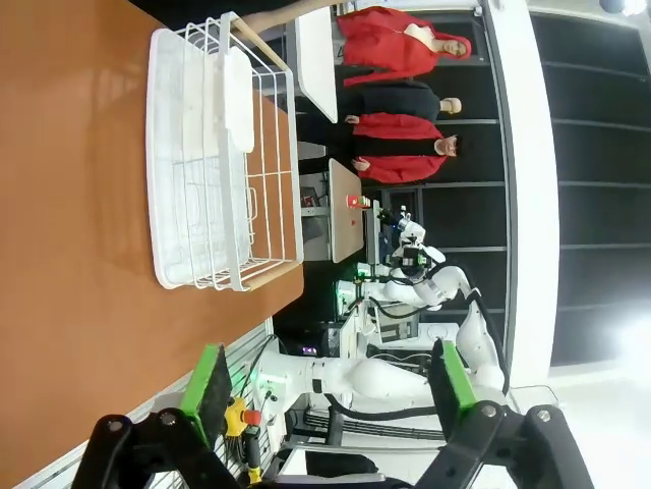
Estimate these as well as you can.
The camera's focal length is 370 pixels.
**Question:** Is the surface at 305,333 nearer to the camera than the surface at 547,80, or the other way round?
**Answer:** The surface at 305,333

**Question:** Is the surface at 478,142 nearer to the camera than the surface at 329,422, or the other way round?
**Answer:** The surface at 329,422

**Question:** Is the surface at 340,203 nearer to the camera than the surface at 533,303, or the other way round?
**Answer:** The surface at 340,203

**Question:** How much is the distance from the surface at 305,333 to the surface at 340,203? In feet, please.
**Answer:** 2.5 feet

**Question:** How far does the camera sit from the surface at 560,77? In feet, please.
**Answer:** 8.9 feet

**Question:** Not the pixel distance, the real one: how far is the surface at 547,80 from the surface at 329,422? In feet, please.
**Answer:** 11.0 feet

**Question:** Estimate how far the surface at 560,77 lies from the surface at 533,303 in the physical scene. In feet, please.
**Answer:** 7.1 feet

